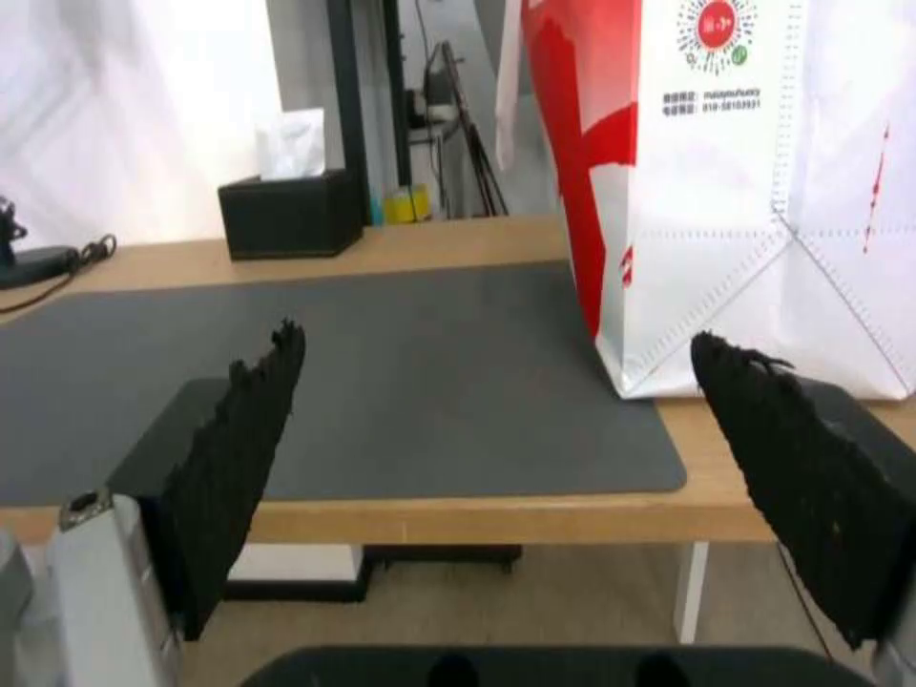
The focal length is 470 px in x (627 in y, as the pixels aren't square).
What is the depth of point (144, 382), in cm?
46.8
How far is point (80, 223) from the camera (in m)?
0.998
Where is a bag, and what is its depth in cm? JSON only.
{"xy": [733, 136], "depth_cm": 30.3}
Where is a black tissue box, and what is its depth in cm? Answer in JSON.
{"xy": [291, 218], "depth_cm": 76.0}
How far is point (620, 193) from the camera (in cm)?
33.2
